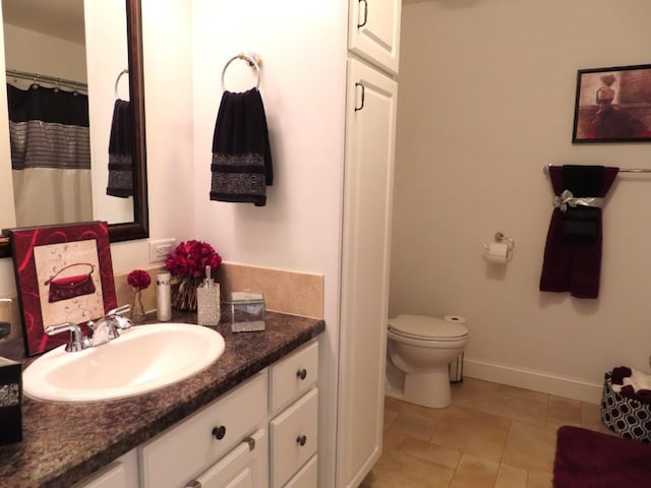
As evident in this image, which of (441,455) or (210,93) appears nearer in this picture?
(210,93)

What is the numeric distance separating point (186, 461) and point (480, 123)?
2.60 m

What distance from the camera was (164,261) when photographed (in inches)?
68.3

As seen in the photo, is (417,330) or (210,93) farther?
(417,330)

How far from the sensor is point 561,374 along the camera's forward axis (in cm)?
292

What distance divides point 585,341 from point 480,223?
927mm

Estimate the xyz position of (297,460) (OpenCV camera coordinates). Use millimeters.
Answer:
(-91, 705, 1547)

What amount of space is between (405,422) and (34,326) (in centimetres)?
196

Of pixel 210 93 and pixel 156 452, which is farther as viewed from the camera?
pixel 210 93

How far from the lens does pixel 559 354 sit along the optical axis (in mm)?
2902

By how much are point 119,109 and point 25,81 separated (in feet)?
0.98

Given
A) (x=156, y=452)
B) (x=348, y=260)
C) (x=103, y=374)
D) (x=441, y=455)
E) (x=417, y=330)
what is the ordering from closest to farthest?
1. (x=156, y=452)
2. (x=103, y=374)
3. (x=348, y=260)
4. (x=441, y=455)
5. (x=417, y=330)

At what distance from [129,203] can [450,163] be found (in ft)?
6.92

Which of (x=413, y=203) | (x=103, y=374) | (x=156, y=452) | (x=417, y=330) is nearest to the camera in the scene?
(x=156, y=452)

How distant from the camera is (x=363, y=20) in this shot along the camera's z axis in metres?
1.55

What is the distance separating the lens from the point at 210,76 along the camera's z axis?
1726 millimetres

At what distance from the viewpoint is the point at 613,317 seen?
274cm

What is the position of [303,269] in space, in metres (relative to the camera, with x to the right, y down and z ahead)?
(-0.08, 0.09, 1.66)

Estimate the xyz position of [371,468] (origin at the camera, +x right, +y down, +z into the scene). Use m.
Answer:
(0.21, 1.01, 2.12)

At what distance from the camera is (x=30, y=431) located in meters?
0.87

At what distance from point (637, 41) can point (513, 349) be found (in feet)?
6.20

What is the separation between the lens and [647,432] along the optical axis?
93.1 inches

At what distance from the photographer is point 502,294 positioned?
302 cm
